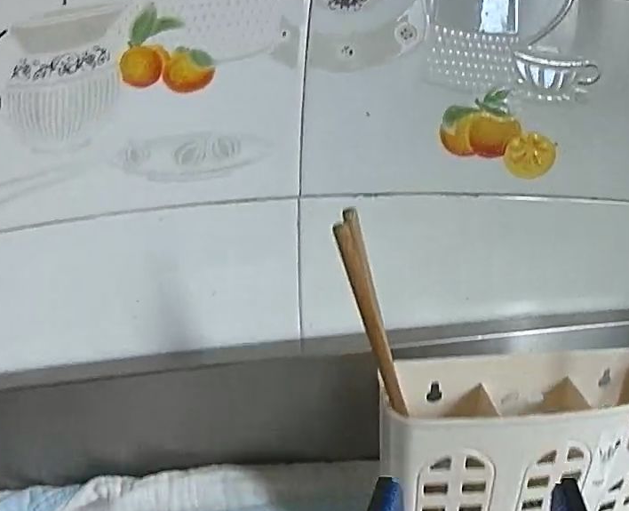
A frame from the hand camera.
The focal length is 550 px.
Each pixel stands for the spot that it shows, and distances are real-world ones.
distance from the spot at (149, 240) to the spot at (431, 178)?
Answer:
20.7 cm.
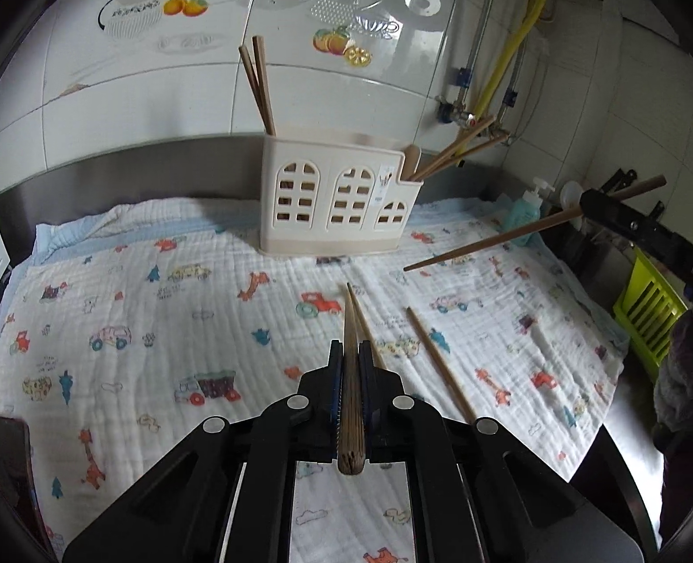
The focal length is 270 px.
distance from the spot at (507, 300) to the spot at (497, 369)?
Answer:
13.8 cm.
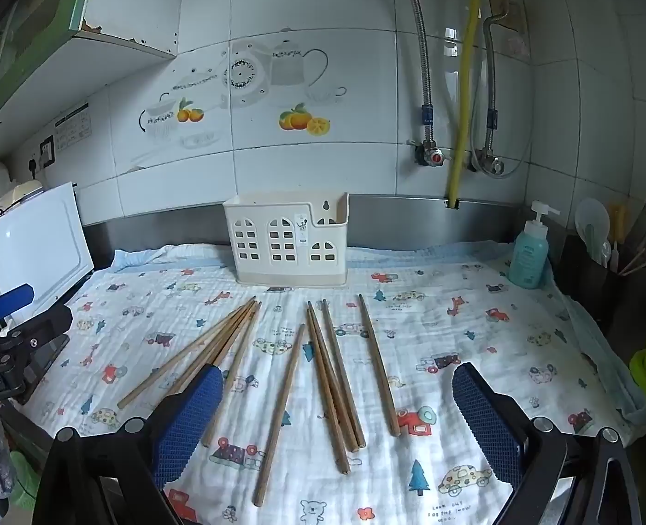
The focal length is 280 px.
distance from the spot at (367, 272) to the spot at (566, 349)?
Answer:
36.2 cm.
